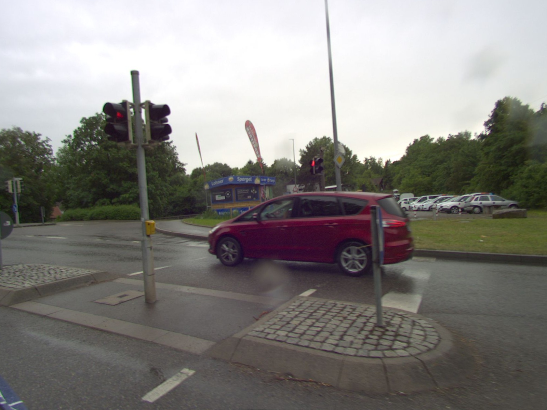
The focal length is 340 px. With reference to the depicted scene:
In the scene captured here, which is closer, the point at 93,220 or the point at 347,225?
the point at 347,225

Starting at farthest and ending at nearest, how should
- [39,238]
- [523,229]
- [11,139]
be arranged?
[11,139]
[39,238]
[523,229]

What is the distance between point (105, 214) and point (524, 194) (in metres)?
37.3

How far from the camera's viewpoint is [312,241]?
6828mm

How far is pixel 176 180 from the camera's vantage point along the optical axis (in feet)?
201

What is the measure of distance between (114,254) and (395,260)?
27.1 feet

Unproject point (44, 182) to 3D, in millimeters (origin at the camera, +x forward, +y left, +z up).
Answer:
(42145, 29171, 2801)

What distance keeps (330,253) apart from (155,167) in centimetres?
3880

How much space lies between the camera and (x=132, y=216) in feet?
118

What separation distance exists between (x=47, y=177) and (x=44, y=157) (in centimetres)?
759

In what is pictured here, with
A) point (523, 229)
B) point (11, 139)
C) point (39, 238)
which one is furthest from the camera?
point (11, 139)

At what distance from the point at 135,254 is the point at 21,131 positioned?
49909 mm

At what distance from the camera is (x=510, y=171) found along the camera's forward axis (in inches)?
1226

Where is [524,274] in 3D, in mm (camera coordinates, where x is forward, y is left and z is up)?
(7424, -5275, -1420)

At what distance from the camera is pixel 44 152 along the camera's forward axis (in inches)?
1855

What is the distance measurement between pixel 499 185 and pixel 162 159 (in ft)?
122

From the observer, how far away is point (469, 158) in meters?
47.4

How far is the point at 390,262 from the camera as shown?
20.4 feet

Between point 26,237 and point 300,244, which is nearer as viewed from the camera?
point 300,244

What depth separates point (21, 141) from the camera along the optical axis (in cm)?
4765

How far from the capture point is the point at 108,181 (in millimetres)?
38555

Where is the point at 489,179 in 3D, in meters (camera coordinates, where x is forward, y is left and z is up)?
(32.81, -20.16, 2.27)
